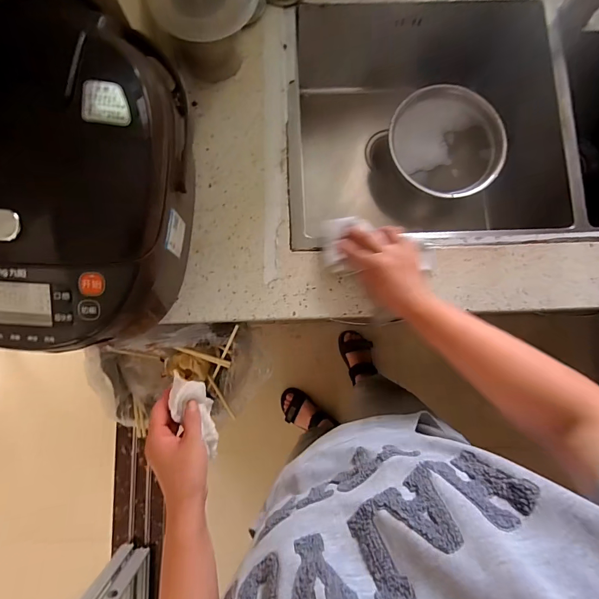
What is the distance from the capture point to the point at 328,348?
4.483ft

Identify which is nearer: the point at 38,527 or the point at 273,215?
the point at 273,215

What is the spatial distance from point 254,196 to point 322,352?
89.4 cm

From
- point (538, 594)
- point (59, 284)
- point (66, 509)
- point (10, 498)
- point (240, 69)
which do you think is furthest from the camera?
point (66, 509)

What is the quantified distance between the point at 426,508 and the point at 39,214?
0.470m

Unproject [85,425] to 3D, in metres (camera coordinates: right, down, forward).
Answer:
(-0.924, 0.540, 1.606)

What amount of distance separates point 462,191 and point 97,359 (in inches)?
28.20

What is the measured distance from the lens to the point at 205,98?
0.559m

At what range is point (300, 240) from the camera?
1.796 feet

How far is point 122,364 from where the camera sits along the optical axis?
2.153 ft

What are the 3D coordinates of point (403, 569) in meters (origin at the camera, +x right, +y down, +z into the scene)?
(0.063, 0.165, 0.238)

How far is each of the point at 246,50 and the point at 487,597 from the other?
2.218 feet

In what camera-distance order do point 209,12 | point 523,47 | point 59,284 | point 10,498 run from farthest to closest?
point 10,498, point 523,47, point 209,12, point 59,284

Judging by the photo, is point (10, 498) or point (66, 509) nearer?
point (10, 498)

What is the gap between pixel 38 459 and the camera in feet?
4.949

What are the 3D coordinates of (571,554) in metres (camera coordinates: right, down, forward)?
(0.141, 0.132, 0.204)

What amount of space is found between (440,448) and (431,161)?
0.567 meters

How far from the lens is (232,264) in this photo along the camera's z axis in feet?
1.776

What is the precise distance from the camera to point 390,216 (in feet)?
2.840

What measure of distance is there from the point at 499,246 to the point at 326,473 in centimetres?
40.6

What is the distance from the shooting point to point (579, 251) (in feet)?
1.842

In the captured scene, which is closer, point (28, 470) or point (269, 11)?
point (269, 11)

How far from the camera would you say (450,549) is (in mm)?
224
